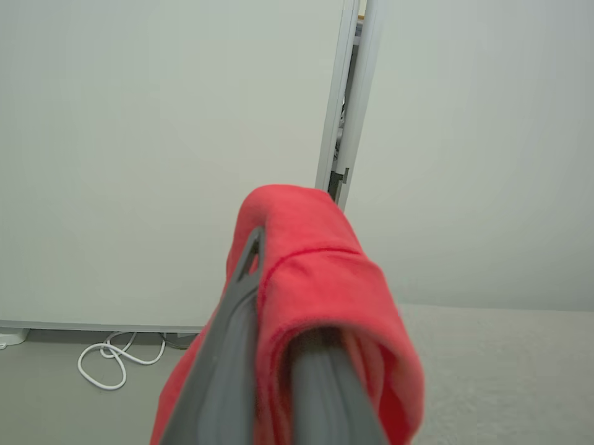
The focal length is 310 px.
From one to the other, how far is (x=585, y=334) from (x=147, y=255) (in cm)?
77.2

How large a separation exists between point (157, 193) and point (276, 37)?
1.240 ft

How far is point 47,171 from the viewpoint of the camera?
0.551m

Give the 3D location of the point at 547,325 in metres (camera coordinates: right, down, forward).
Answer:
(0.358, 0.147, 0.442)

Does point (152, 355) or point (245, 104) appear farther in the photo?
point (152, 355)

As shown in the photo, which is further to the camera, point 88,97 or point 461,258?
point 461,258

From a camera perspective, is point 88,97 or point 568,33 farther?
point 568,33

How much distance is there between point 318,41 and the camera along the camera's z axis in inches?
21.73

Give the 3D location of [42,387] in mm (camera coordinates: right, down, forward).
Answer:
(-552, 359, 600)

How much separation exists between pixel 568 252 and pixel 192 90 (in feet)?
3.316

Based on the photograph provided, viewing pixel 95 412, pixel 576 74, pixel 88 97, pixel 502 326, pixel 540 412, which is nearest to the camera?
pixel 540 412

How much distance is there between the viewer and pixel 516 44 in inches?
23.64

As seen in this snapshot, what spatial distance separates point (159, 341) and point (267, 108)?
2.123 ft

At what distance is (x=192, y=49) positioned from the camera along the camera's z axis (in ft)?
1.711

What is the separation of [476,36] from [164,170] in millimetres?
660

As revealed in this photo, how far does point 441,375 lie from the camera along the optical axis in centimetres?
32.7

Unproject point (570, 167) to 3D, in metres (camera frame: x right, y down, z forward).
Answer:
(0.639, -0.128, 0.725)

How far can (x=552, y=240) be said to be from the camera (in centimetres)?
80.0

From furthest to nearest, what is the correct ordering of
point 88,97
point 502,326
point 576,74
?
point 576,74, point 88,97, point 502,326

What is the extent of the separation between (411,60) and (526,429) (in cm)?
58.8

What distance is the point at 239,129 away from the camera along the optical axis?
586 mm

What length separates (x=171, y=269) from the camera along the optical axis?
26.45 inches

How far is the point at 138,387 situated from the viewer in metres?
0.648
